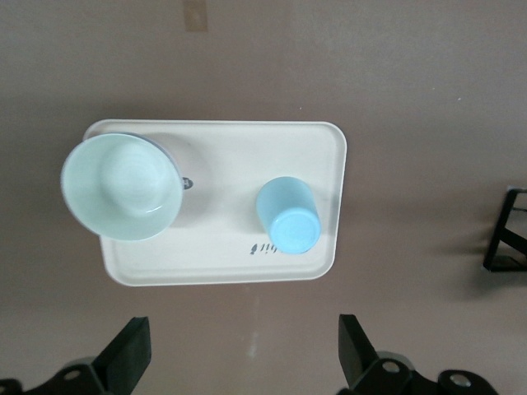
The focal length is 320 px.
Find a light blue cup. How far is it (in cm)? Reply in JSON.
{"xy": [286, 209], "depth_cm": 33.3}
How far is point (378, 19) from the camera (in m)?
0.348
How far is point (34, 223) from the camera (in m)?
0.390
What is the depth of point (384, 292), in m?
0.487
